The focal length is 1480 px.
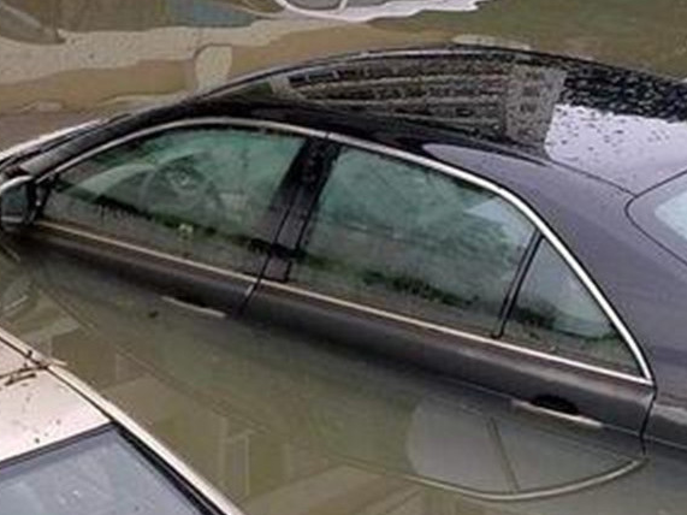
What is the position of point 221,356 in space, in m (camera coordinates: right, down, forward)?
(-0.39, 0.31, 4.70)

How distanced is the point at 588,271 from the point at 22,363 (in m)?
1.99

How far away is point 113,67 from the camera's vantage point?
1002 centimetres

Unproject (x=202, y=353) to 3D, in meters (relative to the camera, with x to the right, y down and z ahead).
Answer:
(-0.45, 0.31, 4.73)

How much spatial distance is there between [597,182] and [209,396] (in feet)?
4.44

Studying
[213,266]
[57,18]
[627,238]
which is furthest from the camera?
[57,18]

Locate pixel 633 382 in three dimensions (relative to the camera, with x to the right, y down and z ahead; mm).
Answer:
(762, 327, 4001)

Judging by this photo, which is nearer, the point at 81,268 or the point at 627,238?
the point at 627,238

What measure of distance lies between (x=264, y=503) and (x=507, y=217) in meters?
1.05

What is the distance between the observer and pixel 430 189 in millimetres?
4359

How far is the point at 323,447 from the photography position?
14.2 ft

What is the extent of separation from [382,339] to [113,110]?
4.67 meters

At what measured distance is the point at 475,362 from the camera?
4.26 meters

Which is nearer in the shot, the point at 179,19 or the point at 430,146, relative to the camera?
the point at 430,146

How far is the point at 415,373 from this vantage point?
439 centimetres

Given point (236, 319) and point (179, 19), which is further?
point (179, 19)

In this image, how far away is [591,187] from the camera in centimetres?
415

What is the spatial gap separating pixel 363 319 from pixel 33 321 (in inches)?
49.4

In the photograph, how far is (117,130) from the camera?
17.0ft

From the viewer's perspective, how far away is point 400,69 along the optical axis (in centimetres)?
513

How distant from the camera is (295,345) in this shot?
4.59 metres

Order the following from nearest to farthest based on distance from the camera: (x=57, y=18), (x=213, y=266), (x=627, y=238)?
1. (x=627, y=238)
2. (x=213, y=266)
3. (x=57, y=18)

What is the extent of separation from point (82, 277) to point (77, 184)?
35 cm
